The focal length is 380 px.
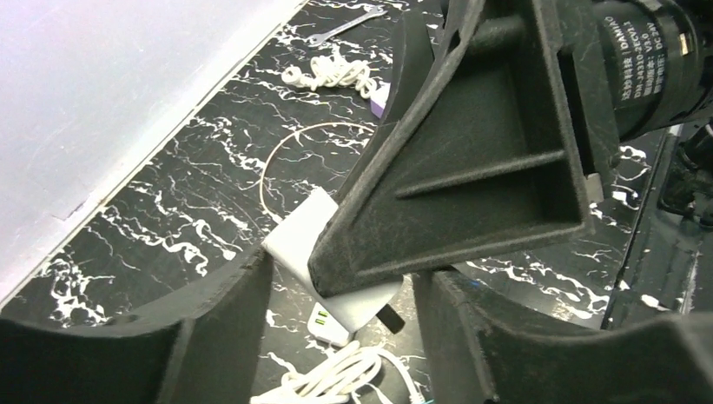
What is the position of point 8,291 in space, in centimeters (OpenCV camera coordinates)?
(-52.3, 13.4, 54.3)

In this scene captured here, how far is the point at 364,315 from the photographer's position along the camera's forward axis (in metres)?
0.120

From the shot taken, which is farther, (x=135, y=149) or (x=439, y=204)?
(x=135, y=149)

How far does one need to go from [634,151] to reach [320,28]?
601 mm

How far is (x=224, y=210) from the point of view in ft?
1.865

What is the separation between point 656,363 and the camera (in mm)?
37

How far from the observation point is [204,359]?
0.251 feet

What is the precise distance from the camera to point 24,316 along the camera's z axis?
51.5cm

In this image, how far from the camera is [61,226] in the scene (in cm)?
58.5

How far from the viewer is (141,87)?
2.036ft

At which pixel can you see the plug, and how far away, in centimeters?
[352, 306], 11.9 centimeters

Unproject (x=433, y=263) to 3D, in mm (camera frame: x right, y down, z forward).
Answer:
(23, 18, 112)

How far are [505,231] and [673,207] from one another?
513 mm

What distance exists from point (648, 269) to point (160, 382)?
21.57 inches

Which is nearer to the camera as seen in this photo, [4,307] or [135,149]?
[4,307]

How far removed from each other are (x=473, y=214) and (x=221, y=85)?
0.713 meters

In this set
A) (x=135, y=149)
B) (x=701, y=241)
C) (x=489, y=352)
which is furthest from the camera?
(x=135, y=149)

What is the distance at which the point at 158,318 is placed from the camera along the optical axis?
2.89 inches
